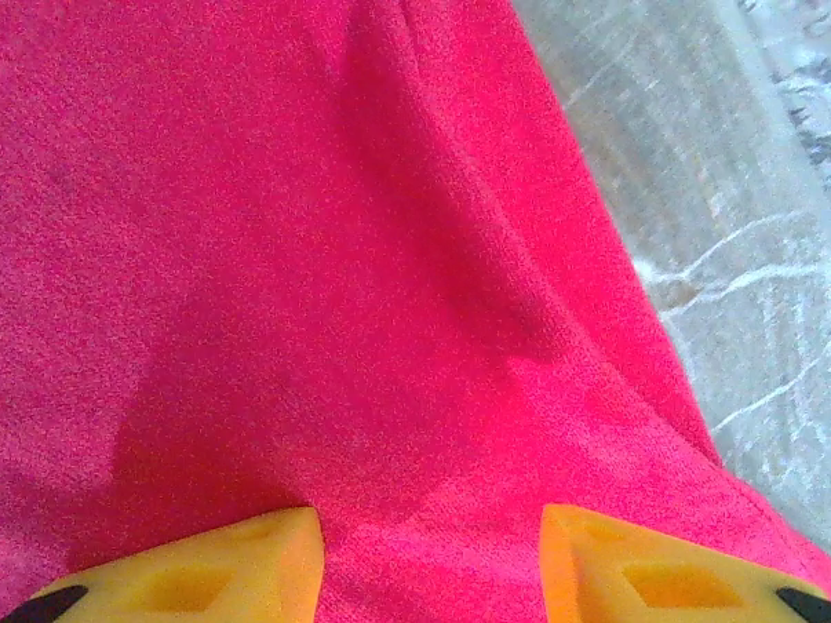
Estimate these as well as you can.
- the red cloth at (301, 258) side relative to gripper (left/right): left
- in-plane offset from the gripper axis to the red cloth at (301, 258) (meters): 0.020 left / 0.046 up
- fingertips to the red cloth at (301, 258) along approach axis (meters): 0.011
